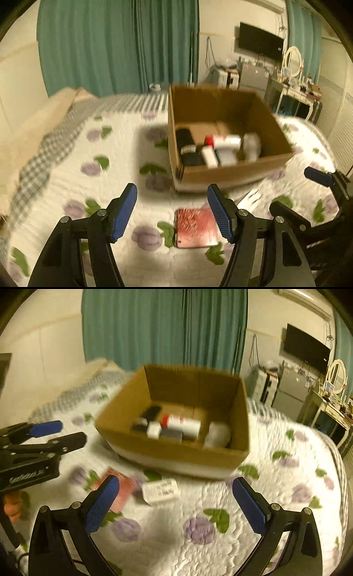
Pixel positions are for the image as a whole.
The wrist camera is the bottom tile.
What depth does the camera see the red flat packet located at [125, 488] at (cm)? Approximately 21.1 cm.
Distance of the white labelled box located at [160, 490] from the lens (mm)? Approximately 178 mm.
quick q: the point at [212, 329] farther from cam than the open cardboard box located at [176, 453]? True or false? True.
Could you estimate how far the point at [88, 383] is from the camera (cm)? Approximately 49.5 cm.
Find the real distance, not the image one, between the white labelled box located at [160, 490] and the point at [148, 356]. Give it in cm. Approximately 153.9 cm.
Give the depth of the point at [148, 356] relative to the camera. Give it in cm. Approximately 131.9 cm.
